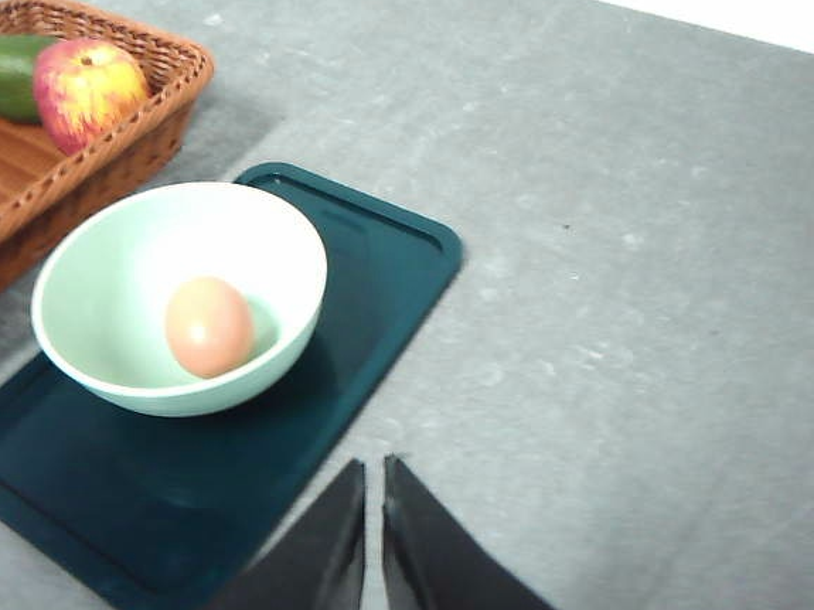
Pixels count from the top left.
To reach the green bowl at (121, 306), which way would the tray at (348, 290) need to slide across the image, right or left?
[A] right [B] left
[B] left
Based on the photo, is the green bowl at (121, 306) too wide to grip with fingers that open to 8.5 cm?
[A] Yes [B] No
[A] Yes
